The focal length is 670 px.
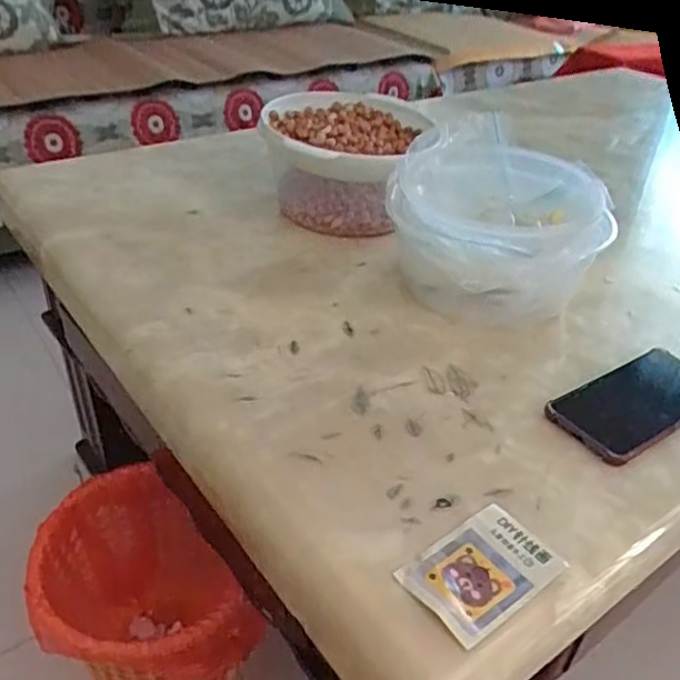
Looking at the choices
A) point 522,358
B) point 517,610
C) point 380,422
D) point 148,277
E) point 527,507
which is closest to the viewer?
point 517,610

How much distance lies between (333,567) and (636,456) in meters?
0.26

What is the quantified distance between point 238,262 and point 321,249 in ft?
0.33

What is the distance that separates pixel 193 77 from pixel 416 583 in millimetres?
1597

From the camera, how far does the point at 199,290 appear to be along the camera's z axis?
0.69 metres

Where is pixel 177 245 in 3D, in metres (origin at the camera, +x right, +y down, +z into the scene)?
(-0.184, -0.107, 0.759)

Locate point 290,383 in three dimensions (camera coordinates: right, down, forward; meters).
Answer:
(-0.043, 0.038, 0.586)

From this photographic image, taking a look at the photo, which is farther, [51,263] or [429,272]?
[51,263]

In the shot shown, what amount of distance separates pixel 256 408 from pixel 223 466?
61mm

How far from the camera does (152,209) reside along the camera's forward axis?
2.952ft

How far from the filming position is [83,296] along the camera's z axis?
2.470ft

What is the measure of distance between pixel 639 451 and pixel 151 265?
1.689ft

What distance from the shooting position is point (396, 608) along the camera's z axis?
408 millimetres

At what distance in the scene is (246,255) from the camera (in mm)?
773

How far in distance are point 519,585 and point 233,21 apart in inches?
74.73

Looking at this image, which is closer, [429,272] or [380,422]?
[380,422]

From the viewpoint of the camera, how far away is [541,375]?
61.5 cm

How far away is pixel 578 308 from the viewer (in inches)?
27.81

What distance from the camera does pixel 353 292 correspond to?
71.7 cm

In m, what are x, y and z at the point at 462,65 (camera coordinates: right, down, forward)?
(0.377, -0.845, 2.063)

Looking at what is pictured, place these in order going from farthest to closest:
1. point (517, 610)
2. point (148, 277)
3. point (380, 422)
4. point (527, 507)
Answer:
point (148, 277), point (380, 422), point (527, 507), point (517, 610)

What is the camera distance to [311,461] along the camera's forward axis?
0.51 meters

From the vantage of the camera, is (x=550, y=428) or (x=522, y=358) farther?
(x=522, y=358)
